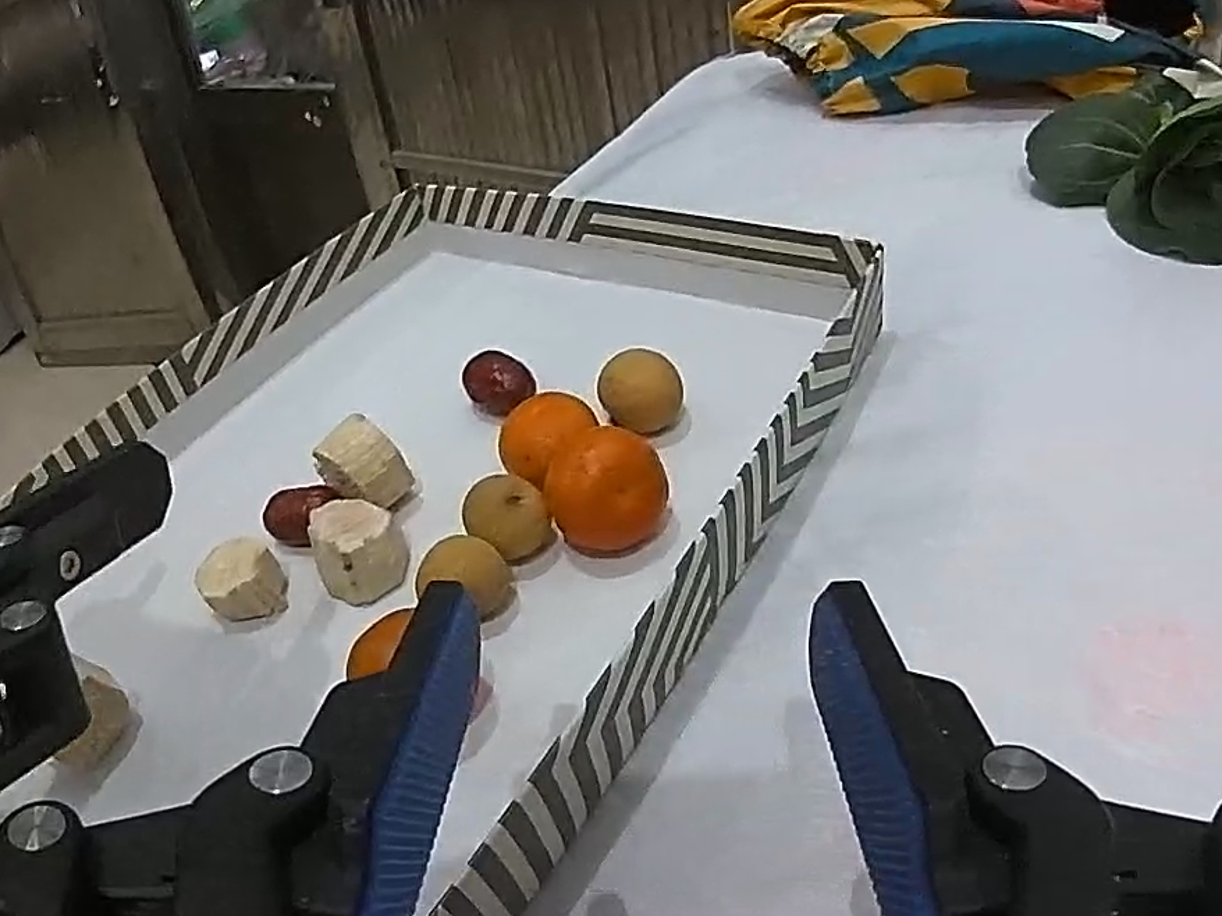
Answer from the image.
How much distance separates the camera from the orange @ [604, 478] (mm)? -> about 227 millimetres
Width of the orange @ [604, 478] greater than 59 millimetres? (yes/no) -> no
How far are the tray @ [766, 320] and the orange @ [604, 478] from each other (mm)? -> about 115 millimetres
